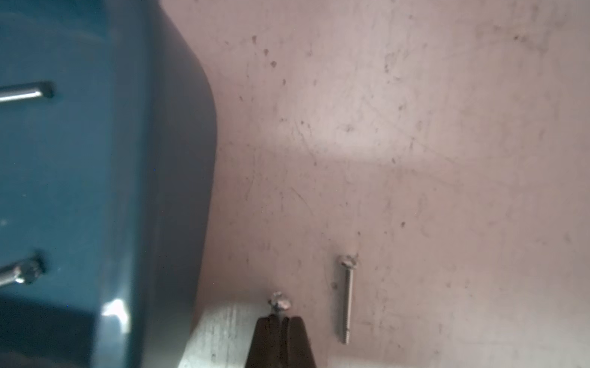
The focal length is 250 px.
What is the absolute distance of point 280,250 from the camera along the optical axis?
10.1 centimetres

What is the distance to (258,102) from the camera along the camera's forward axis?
9.8 cm

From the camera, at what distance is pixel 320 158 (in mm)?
99

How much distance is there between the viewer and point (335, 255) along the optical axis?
100 mm

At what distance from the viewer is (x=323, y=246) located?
3.95 inches

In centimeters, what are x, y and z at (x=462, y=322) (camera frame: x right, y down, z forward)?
(6.6, 5.1, 10.1)

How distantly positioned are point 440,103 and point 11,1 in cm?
16.5

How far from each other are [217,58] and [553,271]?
0.150 m

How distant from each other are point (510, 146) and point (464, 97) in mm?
25

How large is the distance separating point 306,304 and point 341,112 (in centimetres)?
7.2

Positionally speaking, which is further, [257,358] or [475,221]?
[475,221]

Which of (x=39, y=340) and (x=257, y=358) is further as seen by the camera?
(x=39, y=340)

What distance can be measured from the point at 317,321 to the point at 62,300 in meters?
0.107

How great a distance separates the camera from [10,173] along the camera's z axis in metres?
0.099

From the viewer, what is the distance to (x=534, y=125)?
9.7 cm

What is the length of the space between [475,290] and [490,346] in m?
0.022

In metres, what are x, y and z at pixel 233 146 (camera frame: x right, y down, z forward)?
(-0.025, -0.014, 0.099)

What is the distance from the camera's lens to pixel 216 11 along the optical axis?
96mm

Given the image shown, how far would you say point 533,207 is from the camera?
0.323ft

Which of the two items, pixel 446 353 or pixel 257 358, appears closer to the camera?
pixel 257 358

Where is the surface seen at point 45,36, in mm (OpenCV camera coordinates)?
(-97, -53, 95)
